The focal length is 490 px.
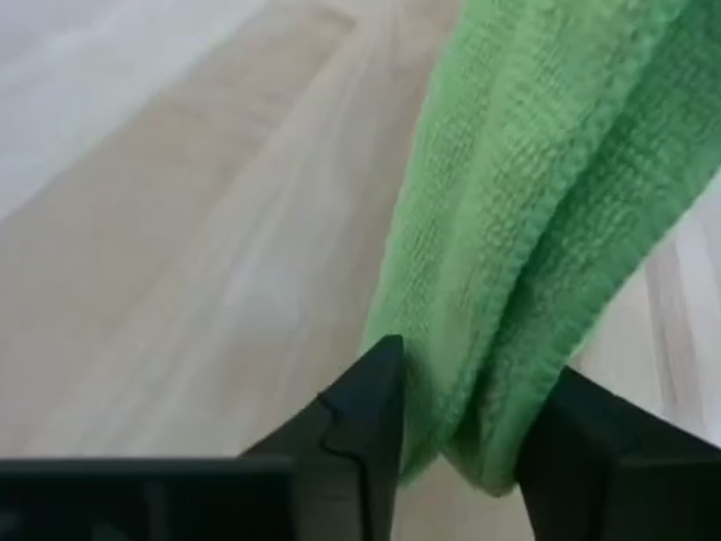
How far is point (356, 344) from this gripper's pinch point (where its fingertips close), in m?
0.055

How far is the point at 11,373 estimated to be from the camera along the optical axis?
0.127 m

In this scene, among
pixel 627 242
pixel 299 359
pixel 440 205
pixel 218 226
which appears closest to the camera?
pixel 627 242

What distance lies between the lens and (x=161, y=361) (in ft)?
0.454

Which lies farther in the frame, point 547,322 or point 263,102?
point 263,102

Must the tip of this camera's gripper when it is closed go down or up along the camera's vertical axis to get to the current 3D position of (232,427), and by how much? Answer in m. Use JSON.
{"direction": "down", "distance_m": 0.022}

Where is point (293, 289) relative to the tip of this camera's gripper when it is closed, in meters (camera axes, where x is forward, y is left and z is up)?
(0.056, 0.043, 0.014)

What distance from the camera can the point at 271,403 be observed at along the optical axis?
0.139 metres

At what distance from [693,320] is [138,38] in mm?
283

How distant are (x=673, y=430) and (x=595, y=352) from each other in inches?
5.26

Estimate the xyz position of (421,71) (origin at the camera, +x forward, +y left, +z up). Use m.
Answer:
(0.279, -0.036, 0.115)

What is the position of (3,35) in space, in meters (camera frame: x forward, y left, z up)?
(0.200, 0.136, 0.090)

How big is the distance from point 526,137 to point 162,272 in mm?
123

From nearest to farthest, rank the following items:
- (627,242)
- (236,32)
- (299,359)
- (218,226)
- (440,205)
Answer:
(627,242) < (440,205) < (299,359) < (218,226) < (236,32)

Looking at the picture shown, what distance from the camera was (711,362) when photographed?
200mm

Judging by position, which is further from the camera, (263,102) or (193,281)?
(263,102)

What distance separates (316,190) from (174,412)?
10.0cm

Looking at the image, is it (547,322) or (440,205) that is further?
(440,205)

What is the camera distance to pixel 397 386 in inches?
3.26

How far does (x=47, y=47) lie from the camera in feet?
0.664

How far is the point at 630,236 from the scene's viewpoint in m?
0.062

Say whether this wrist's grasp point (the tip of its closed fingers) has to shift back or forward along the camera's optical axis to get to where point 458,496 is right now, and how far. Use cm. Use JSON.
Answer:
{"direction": "forward", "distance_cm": 2.8}

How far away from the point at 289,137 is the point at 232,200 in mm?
46

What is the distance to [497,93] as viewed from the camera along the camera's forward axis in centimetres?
7.5

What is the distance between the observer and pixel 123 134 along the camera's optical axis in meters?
0.186

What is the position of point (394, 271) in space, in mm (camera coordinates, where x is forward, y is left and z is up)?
(104, -7, 0)
